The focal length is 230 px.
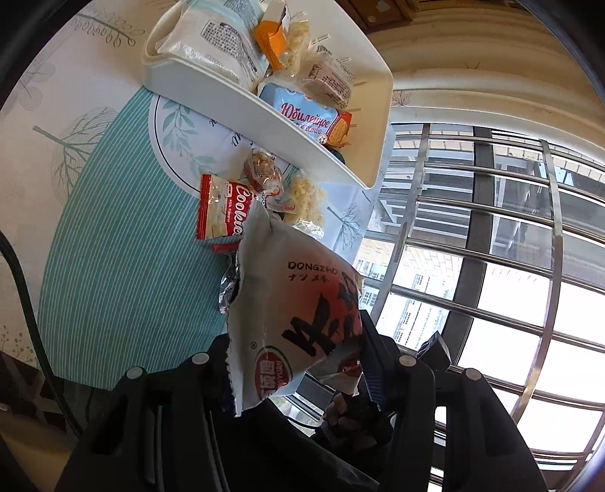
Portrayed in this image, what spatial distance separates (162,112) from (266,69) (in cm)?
12.5

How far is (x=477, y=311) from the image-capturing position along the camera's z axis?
354mm

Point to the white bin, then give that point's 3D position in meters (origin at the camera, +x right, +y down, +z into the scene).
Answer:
(265, 125), at (-0.034, -0.126, 0.197)

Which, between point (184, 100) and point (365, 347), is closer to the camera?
point (365, 347)

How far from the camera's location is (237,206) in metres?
0.246

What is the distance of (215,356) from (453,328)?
0.476 m

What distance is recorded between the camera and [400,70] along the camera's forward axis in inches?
13.62

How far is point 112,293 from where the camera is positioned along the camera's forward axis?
0.173 m

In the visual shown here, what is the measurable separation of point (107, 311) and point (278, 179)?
232 millimetres

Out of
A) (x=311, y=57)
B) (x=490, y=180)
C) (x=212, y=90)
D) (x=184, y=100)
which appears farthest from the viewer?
(x=490, y=180)

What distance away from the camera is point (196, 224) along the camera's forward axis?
0.230 meters

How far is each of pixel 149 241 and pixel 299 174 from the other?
20.5 centimetres

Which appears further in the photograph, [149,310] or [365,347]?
[149,310]

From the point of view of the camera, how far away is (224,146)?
23.0cm

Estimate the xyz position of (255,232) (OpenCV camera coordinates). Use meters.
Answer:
(-0.019, -0.010, 0.096)

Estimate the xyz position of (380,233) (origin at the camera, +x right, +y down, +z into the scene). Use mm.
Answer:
(199, -58, 560)

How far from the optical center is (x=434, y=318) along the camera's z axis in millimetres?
421

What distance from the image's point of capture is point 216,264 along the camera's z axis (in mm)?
258
